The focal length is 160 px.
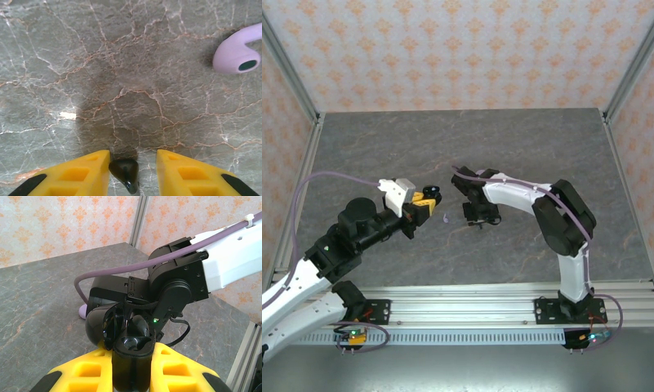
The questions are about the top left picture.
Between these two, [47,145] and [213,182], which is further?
[47,145]

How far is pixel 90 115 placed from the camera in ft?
0.272

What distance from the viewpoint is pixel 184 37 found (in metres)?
0.069

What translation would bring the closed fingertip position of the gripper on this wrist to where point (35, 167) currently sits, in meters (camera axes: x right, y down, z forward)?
(-0.059, 0.008, 0.002)

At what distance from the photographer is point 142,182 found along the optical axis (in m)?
0.101

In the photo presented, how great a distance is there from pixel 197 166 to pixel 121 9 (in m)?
0.074

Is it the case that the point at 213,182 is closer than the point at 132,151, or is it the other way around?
the point at 213,182

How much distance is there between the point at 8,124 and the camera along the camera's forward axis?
85 millimetres

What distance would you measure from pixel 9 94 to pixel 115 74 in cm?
5.4

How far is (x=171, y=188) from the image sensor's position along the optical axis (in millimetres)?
61

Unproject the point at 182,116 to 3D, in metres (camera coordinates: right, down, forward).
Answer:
(0.026, 0.010, 0.084)

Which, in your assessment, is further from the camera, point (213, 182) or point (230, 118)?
point (230, 118)

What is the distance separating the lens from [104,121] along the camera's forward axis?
0.277ft

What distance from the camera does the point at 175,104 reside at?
8.1 centimetres

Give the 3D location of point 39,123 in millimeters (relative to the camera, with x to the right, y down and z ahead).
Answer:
(-50, 14, 85)

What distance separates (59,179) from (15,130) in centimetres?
4.6

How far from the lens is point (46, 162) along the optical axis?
9.4 centimetres

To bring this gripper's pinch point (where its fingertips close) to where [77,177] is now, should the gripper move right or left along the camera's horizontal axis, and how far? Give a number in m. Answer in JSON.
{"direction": "left", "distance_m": 0.025}

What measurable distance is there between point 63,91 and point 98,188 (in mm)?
47

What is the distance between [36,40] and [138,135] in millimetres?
67

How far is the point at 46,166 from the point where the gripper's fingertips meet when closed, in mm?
53

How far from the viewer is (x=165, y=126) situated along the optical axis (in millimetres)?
86

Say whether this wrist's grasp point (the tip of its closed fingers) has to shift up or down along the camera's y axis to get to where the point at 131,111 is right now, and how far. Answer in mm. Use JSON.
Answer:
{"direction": "up", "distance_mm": 28}

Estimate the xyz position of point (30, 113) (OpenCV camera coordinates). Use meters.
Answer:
(-0.053, 0.008, 0.082)

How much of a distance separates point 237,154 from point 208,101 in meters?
0.041
